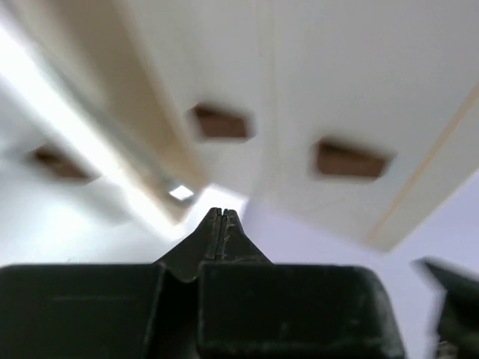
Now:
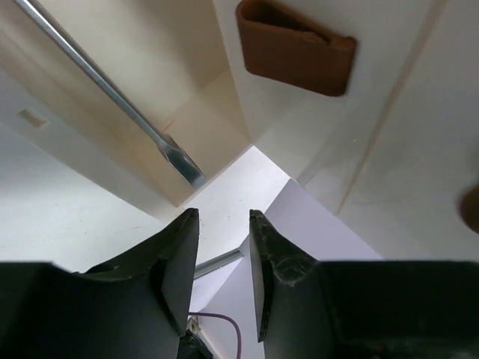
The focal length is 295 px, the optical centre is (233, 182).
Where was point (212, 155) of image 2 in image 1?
[193, 185]
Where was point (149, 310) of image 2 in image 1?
on the gripper
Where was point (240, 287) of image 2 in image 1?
hidden
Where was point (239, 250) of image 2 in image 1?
hidden
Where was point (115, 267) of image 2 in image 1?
on the gripper
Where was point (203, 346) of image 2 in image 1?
out of view
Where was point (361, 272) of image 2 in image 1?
on the gripper
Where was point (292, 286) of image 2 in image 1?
on the gripper
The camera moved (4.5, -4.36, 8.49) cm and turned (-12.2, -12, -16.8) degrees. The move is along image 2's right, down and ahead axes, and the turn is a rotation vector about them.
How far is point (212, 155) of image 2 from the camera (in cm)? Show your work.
In image 1: (193, 185)
Lens distortion: small
With the camera's turn undone = (193, 185) rotated by (12.2, 12, 16.8) degrees = (264, 119)
Shift in x = 264 − 212 = 52 px
Pixels from centre = 264 − 233 = 31 px
Depth = (focal length × move right − pixels from centre × move ahead) ÷ shift = (295 × 4.5 − 31 × 8.49) ÷ 52 = (1327.5 − 263.19) ÷ 52 = 1064.31 ÷ 52 = 20.5 cm
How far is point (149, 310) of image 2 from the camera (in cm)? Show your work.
In image 1: it moves with the camera, so can't triangulate
Estimated depth ≈ 6.3 cm
